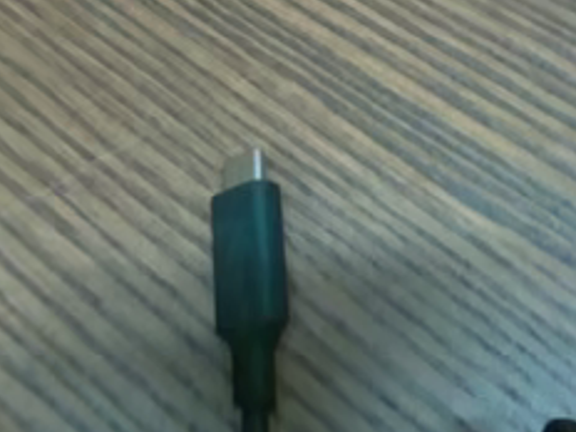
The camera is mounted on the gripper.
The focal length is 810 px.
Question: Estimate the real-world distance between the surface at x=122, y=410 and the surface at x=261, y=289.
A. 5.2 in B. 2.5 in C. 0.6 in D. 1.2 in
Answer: D. 1.2 in

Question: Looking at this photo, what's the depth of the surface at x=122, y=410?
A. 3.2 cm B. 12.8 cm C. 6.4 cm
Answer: B. 12.8 cm

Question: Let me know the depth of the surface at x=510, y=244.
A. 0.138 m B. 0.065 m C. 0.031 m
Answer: A. 0.138 m

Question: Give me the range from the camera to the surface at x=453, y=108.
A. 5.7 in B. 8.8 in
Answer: A. 5.7 in

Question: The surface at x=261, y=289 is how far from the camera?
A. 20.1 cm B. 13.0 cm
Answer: B. 13.0 cm

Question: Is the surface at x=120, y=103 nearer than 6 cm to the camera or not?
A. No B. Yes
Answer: A. No

